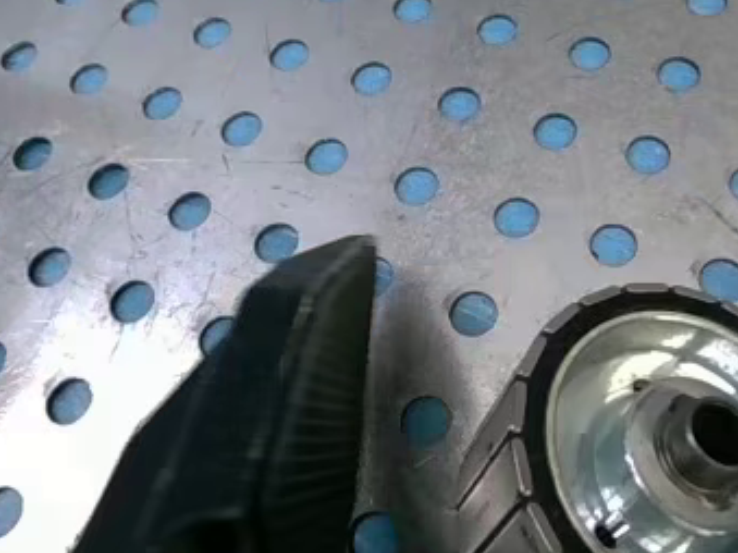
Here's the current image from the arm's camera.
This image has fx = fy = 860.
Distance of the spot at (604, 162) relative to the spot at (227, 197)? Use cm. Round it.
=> 6
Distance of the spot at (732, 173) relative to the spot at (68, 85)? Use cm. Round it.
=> 11
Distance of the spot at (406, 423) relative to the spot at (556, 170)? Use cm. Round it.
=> 4
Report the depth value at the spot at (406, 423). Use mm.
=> 111
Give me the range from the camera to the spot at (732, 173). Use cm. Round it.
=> 12
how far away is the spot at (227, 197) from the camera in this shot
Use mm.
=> 130
